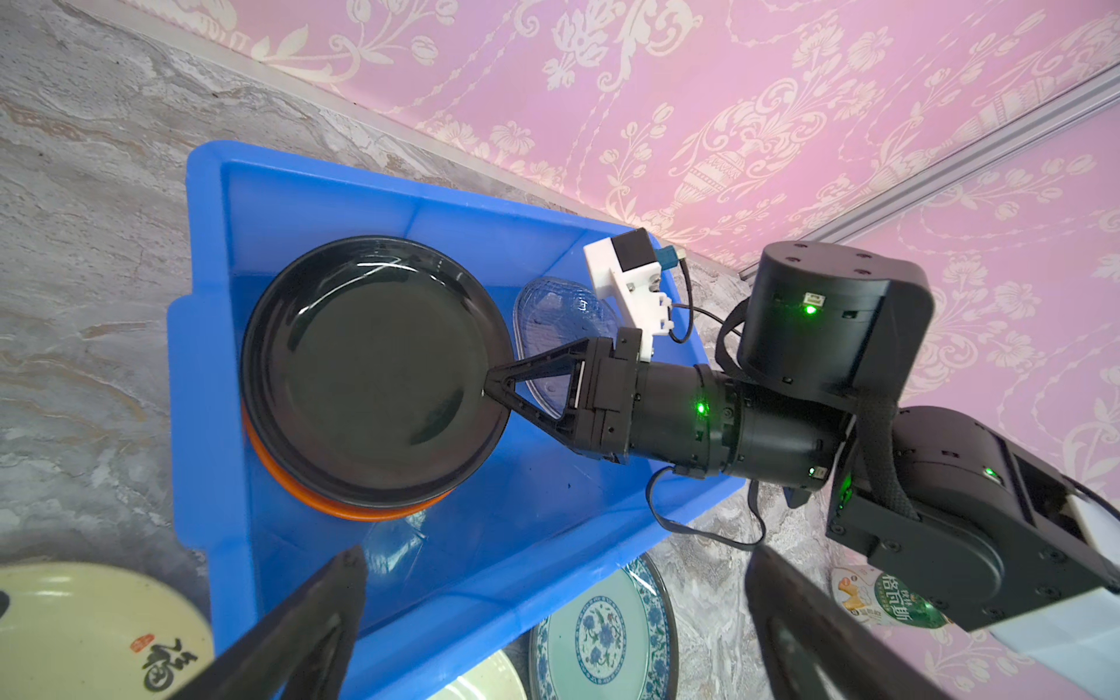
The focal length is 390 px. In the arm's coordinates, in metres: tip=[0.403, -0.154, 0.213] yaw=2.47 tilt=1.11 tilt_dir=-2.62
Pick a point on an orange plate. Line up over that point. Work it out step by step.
Orange plate: pixel (348, 513)
Going straight down, the gripper lands at: (349, 578)
Offset right in the picture: about -0.015 m
Offset up in the picture: about 0.029 m
Picture right, in the arm's axes = (cos(yaw), sin(yaw)) = (cos(2.47), sin(2.47)) = (-0.783, 0.622)
Picture up, in the arm's axes = (-sin(yaw), cos(yaw)) = (-0.622, -0.783)
Move = offset right * picture right + offset up * picture up = -0.015 * (-0.783, 0.622) + 0.029 * (-0.622, -0.783) = (-0.006, -0.032) m
Goal = tip + move = (0.403, -0.154) + (-0.006, -0.032) = (0.397, -0.186) m
Distance to move = sqrt((-0.006)^2 + (-0.032)^2) = 0.033 m
Already lined up (within 0.02 m)? 0.033 >= 0.02, so no
